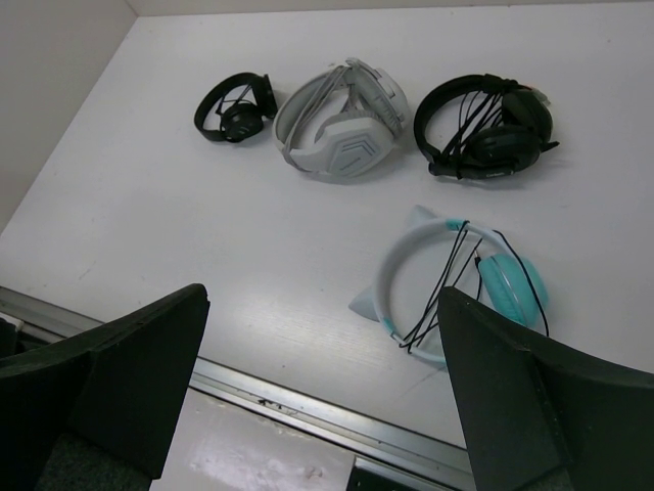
How far is the spot at pixel (x=563, y=175) from me, looking through this camera? Answer in inches. No need to be exact.
Answer:
21 inches
Which one is more in the foreground, the spot at pixel (x=355, y=353) or the spot at pixel (x=227, y=118)?
Answer:
the spot at pixel (x=355, y=353)
Which one is deeper in the image, the spot at pixel (x=149, y=72) or the spot at pixel (x=12, y=339)?
Answer:
the spot at pixel (x=149, y=72)
How far from the camera would you say the spot at pixel (x=18, y=366) is? Answer in inches. No need to be exact.
Answer:
3 inches
How far from the spot at pixel (x=149, y=72) is the spot at pixel (x=355, y=353)? Answer in inches. No need to be exact.
Answer:
30 inches
